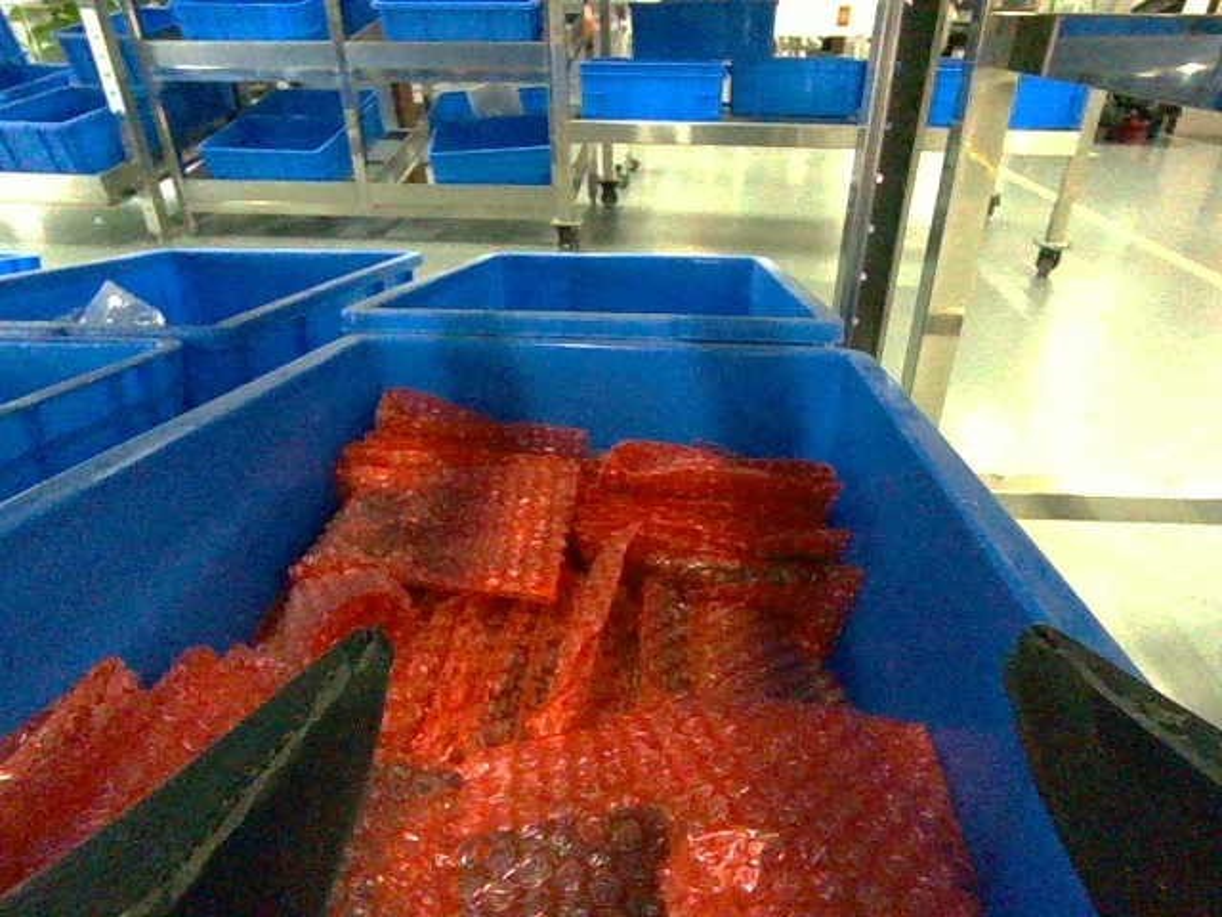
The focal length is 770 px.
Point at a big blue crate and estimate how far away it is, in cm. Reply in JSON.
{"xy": [669, 297], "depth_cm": 94.5}
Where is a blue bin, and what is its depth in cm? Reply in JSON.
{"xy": [73, 396], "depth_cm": 41.3}
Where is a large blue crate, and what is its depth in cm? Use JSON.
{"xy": [155, 553], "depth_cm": 31.2}
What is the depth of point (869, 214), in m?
0.72
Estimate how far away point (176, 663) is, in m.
0.27
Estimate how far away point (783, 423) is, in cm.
51.3
